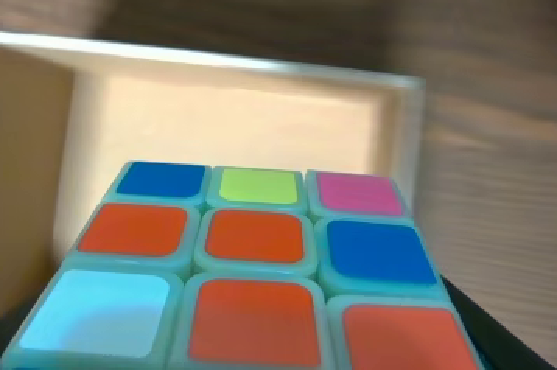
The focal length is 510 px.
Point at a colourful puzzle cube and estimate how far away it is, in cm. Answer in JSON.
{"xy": [249, 240], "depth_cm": 7.9}
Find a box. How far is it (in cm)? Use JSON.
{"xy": [67, 106], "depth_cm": 30.1}
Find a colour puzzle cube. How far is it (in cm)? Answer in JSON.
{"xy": [246, 289], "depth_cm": 6.8}
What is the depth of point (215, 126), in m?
0.292
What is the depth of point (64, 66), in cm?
28.0
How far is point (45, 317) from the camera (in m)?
0.064
